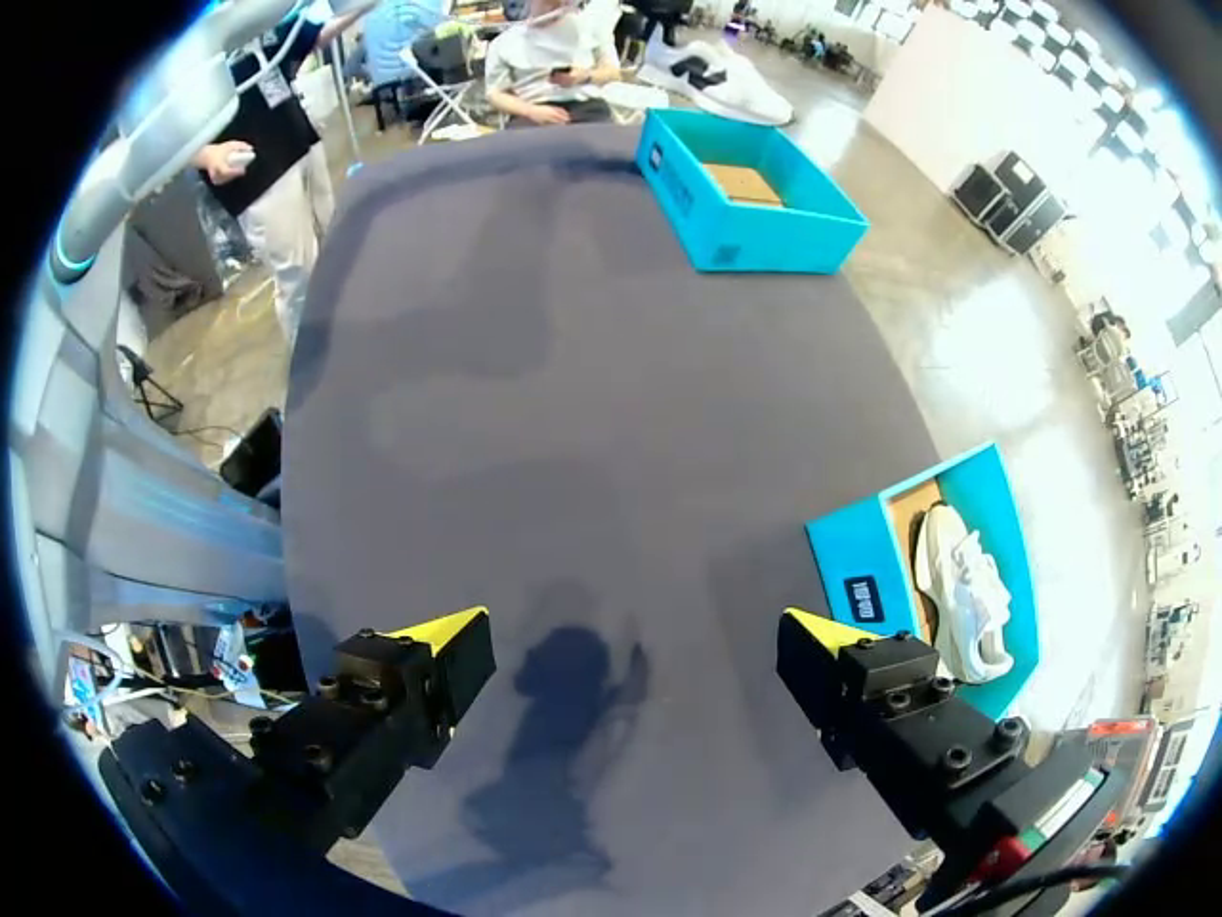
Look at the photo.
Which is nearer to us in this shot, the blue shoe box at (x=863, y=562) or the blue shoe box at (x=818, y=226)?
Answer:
The blue shoe box at (x=863, y=562)
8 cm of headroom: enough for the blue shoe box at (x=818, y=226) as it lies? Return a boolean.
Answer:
False
